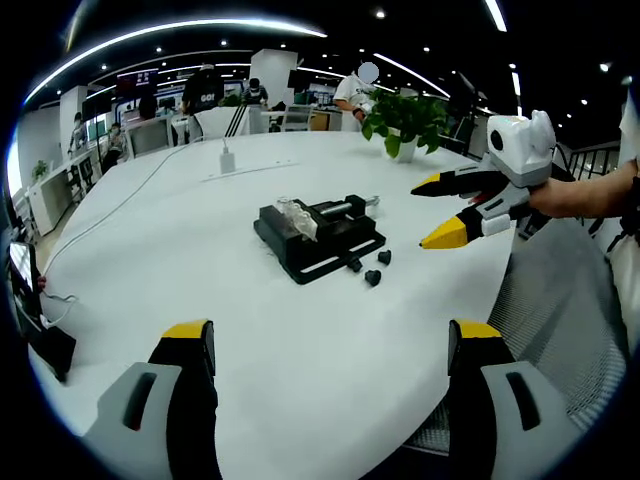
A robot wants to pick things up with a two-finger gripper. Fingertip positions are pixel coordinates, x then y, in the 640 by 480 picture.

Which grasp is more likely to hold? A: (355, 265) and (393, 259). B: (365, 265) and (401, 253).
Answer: B

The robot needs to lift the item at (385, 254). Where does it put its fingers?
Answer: [[373, 271], [393, 248]]

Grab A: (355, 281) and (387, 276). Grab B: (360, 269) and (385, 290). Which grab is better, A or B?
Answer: A

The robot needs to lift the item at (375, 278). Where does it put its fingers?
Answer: [[358, 286], [385, 273]]

